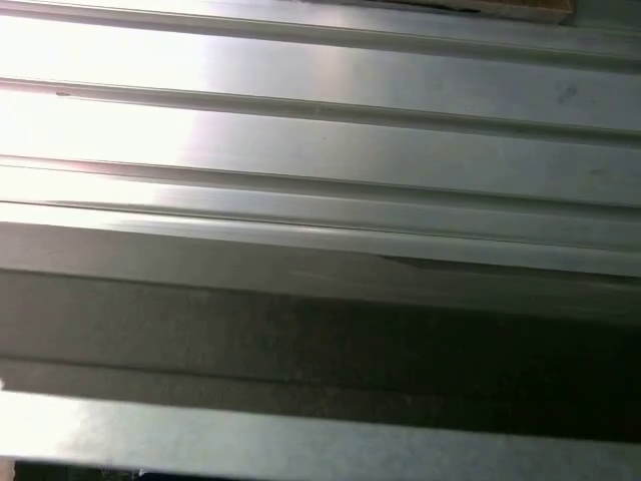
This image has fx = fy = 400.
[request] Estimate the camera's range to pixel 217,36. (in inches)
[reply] approximately 8.2 inches
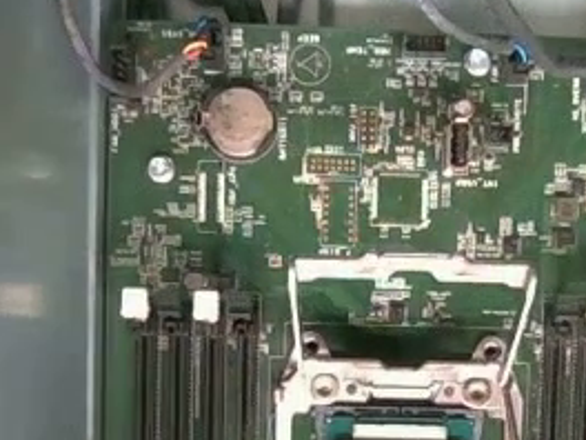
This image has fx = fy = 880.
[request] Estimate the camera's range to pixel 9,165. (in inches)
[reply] approximately 8.6 inches
